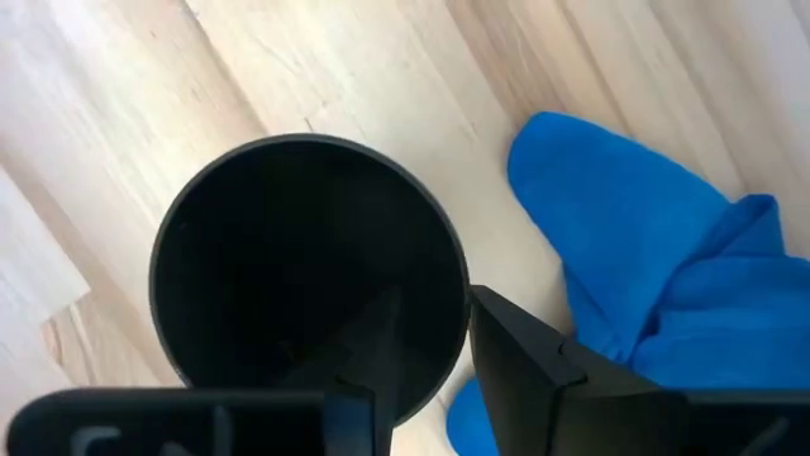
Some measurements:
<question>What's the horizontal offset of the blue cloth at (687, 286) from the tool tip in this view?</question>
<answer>0.133 m right.</answer>
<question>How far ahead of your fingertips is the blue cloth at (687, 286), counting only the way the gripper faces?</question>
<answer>0.088 m.</answer>
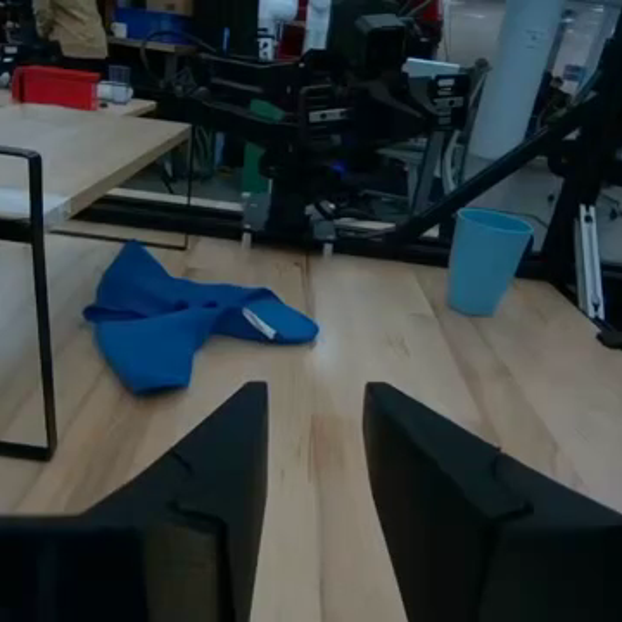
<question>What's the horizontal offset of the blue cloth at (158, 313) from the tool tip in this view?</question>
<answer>0.115 m left.</answer>
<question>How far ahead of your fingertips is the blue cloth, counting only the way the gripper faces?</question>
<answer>0.368 m.</answer>
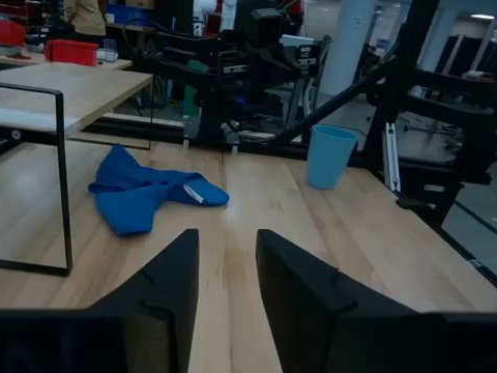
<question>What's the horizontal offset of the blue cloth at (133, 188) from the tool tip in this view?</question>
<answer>0.115 m left.</answer>
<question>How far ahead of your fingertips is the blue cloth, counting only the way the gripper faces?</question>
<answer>0.368 m.</answer>
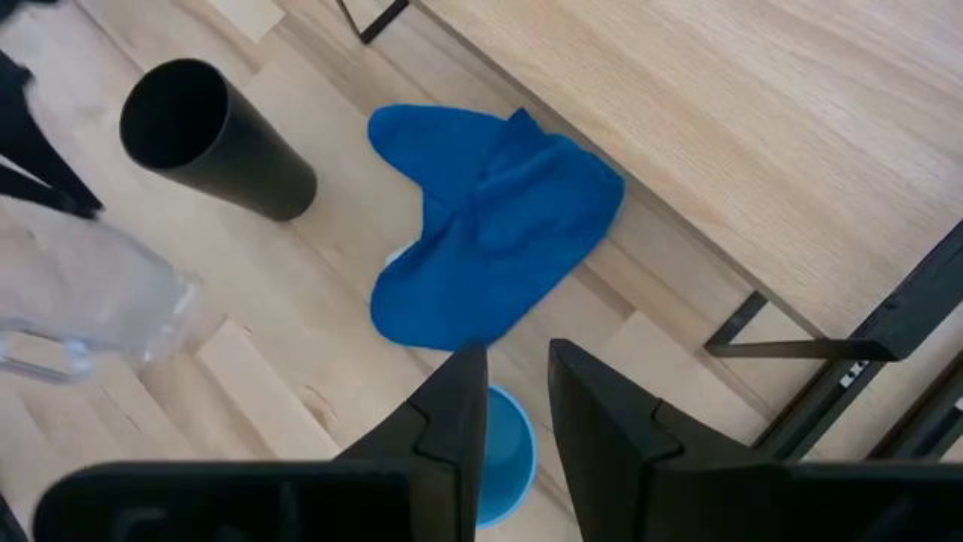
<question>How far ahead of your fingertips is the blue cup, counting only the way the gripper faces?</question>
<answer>0.186 m.</answer>
